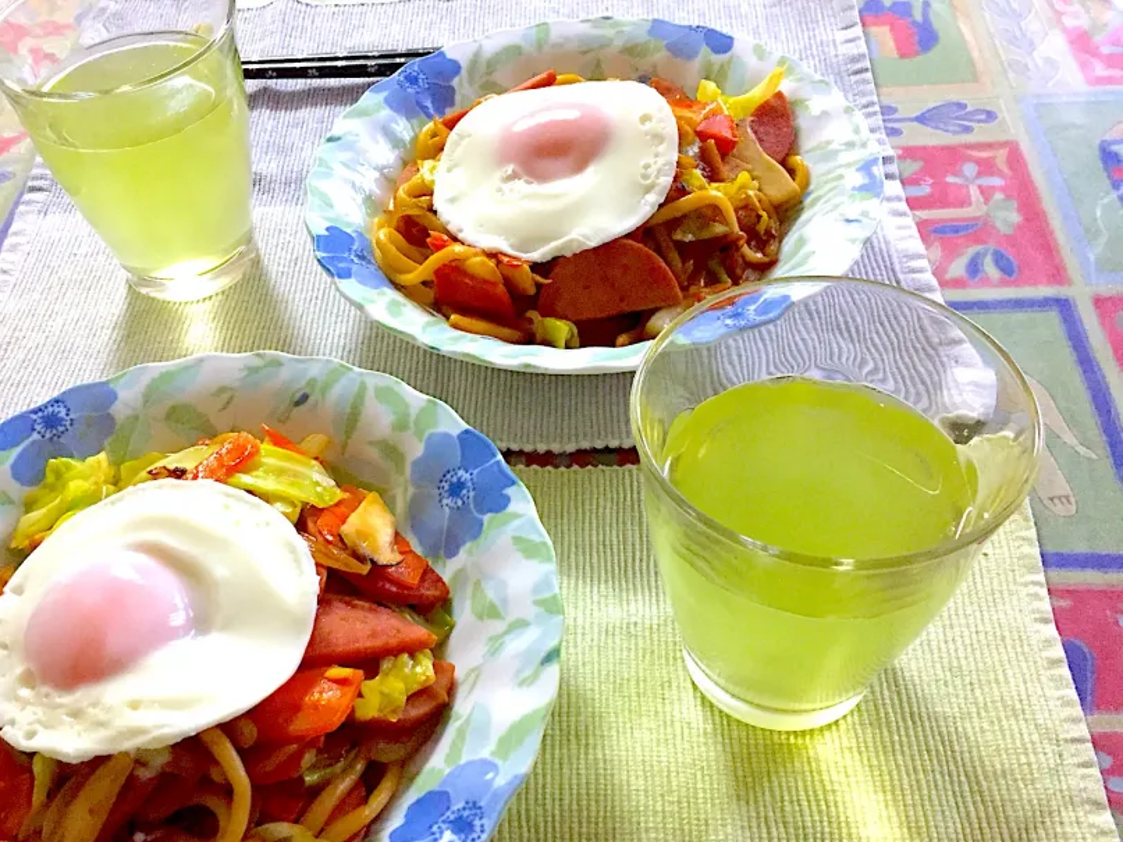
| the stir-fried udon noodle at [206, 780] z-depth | 38.0 centimetres |
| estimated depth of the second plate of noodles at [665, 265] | 49.5 centimetres |
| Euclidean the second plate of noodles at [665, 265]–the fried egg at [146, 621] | 22.1 centimetres |
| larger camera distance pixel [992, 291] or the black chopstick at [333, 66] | the black chopstick at [333, 66] |
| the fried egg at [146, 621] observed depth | 38.2 centimetres |
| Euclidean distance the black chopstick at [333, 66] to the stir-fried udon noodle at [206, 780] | 37.1 centimetres |
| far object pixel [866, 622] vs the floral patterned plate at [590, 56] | the floral patterned plate at [590, 56] |
